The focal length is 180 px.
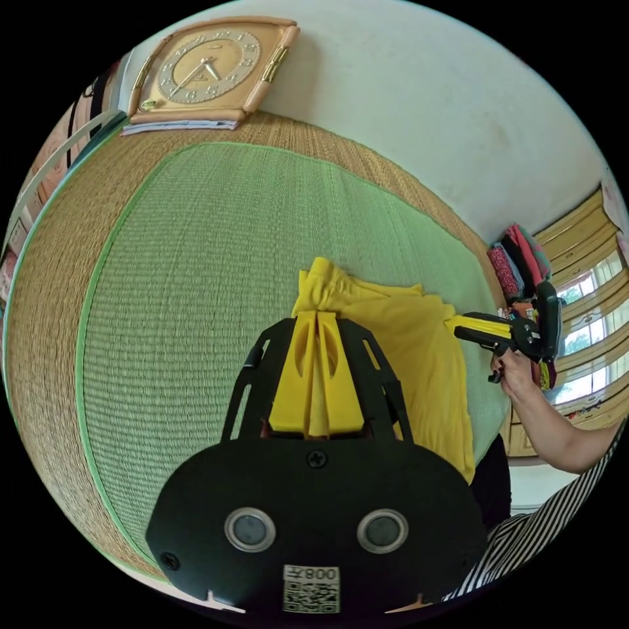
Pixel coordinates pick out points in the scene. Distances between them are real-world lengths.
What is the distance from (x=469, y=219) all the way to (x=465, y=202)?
18.0cm

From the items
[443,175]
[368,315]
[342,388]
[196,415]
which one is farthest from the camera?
[443,175]

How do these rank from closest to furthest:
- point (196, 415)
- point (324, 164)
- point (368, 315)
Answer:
point (196, 415) < point (368, 315) < point (324, 164)

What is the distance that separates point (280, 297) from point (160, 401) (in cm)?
15.8

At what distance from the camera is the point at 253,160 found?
241 millimetres

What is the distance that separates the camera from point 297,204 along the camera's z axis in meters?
0.25

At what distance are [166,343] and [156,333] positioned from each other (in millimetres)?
15

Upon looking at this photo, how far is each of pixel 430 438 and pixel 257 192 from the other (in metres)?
0.45

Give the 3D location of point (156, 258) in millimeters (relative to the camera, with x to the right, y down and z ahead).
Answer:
(-172, -65, 146)

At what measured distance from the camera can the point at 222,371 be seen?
0.494 ft

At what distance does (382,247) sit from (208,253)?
0.27 metres

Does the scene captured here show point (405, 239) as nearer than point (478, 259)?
Yes

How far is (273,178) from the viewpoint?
0.803 feet

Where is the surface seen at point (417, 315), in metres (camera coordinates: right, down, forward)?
(0.155, -0.006, 0.262)

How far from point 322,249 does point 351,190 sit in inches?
7.74

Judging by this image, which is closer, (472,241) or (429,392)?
(429,392)

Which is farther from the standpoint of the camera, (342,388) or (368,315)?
(368,315)

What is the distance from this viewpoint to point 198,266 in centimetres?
16.6

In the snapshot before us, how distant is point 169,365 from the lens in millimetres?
130

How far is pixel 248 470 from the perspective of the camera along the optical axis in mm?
42

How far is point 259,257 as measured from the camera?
198 millimetres

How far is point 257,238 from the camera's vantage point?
0.20 metres

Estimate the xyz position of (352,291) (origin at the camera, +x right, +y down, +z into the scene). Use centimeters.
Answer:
(4.5, -3.5, 23.2)
